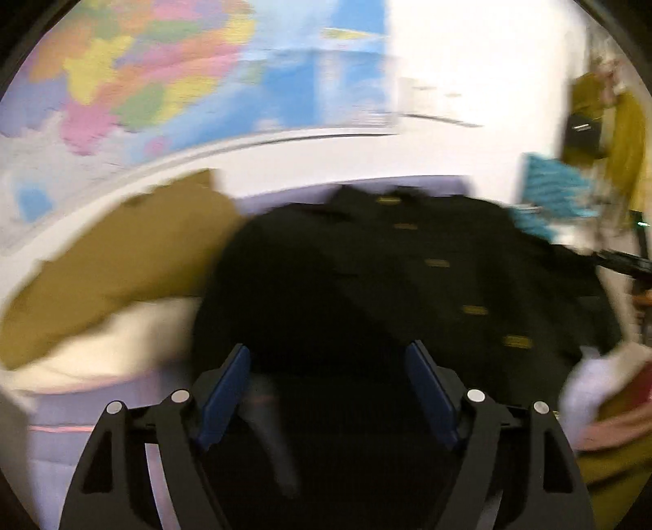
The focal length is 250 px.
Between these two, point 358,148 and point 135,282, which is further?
point 358,148

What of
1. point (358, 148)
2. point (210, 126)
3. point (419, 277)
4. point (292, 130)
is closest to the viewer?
point (419, 277)

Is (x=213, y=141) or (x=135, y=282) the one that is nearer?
(x=135, y=282)

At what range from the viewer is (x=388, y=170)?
473mm

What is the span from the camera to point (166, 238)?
0.200 metres

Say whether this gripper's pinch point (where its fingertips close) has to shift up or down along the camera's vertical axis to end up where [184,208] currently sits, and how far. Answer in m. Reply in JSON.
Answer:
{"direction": "up", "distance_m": 0.111}

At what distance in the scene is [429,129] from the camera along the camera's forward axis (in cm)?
43.7

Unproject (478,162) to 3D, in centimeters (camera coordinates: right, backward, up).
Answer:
(41.9, -54.2, 32.3)

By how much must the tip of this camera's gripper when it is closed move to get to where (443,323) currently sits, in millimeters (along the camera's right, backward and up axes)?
(113, -89, -8)

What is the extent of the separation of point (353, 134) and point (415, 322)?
35.4 centimetres

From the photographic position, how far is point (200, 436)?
5.8 cm

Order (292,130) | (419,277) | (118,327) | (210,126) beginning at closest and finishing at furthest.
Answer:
(118,327), (419,277), (210,126), (292,130)

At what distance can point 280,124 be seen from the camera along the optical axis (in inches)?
13.63

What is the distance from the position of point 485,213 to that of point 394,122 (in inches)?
9.63

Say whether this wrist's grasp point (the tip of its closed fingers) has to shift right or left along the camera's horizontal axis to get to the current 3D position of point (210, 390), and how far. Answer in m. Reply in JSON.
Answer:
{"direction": "left", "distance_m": 0.041}

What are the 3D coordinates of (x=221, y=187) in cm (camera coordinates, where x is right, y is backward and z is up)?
(-17.9, -37.8, 15.5)

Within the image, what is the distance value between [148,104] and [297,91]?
242 mm

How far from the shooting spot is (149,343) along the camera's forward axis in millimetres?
189

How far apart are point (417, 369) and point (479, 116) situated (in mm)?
667

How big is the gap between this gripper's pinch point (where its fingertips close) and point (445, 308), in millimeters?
158

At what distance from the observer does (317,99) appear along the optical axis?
0.337 meters

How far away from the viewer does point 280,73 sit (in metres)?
0.286

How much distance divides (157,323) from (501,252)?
43.0cm

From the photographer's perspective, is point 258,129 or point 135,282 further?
point 258,129

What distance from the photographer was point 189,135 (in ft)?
0.984

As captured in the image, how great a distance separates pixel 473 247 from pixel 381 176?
0.837ft

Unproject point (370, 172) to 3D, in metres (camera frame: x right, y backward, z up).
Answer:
(0.087, -0.462, 0.213)
